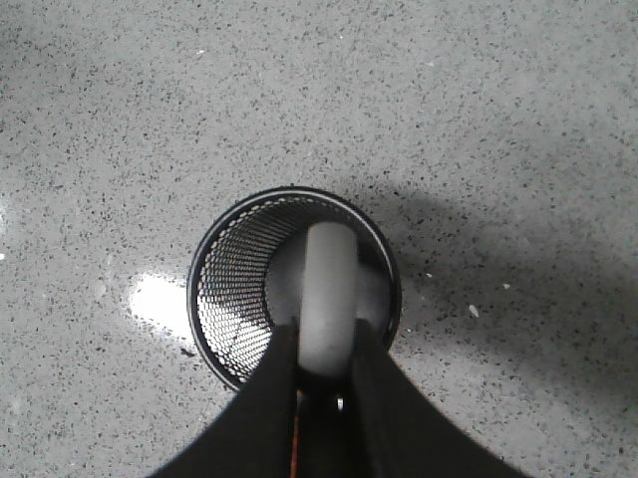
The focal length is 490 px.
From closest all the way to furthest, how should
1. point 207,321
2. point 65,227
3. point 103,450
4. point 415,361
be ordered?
point 207,321, point 415,361, point 103,450, point 65,227

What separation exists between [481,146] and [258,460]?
0.833ft

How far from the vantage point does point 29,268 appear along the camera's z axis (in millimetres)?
324

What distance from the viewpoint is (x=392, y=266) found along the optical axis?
19.0cm

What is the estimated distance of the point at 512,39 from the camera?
0.29 meters

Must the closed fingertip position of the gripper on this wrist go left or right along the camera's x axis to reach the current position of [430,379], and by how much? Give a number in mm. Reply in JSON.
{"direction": "right", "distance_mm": 59}

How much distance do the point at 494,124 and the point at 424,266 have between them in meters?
0.09

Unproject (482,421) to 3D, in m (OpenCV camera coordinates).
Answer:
(0.087, 0.104, 0.266)

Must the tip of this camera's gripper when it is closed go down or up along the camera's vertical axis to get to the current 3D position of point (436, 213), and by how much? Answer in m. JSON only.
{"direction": "up", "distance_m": 0.041}

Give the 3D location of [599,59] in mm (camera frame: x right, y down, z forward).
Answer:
(157, -96, 279)

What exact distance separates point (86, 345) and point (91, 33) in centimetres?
20.9

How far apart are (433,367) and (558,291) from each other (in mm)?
80

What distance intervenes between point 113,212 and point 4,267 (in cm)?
8.4

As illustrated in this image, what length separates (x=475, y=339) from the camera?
0.892ft

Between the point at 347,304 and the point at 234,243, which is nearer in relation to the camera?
the point at 347,304

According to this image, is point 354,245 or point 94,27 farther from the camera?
point 94,27

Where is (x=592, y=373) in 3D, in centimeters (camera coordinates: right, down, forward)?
(14.2, 7.7, 26.0)

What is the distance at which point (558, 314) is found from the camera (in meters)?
0.27

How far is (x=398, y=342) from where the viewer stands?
279 mm

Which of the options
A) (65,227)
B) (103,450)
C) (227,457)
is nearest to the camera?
(227,457)

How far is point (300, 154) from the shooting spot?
0.30 m

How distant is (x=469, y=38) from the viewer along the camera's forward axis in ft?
0.96

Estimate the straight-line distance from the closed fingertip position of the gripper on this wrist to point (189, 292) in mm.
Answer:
103

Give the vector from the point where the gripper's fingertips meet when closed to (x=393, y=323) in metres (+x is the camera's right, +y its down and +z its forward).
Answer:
(0.027, 0.005, 0.073)

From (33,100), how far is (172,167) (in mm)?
116

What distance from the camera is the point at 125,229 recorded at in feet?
1.03

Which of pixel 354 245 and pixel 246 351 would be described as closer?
pixel 354 245
